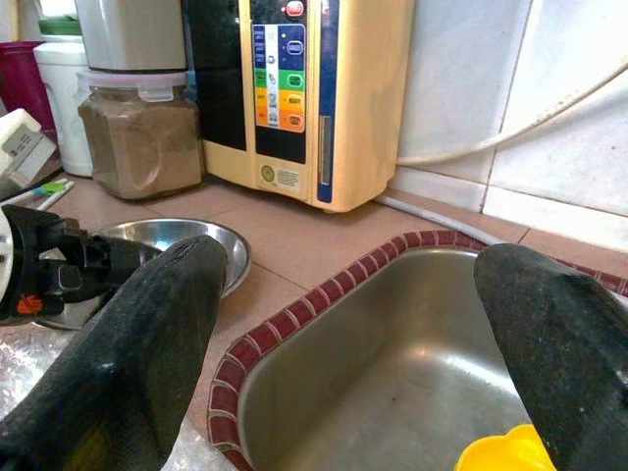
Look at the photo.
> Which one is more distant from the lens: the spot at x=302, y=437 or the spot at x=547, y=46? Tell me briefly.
The more distant is the spot at x=547, y=46.
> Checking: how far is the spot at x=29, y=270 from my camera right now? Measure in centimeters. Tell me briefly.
The spot at x=29, y=270 sits about 18.6 cm away.
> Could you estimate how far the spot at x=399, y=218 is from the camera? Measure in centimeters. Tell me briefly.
45.3 cm from the camera.
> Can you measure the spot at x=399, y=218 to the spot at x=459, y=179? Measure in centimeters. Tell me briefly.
The distance is about 9.7 cm.
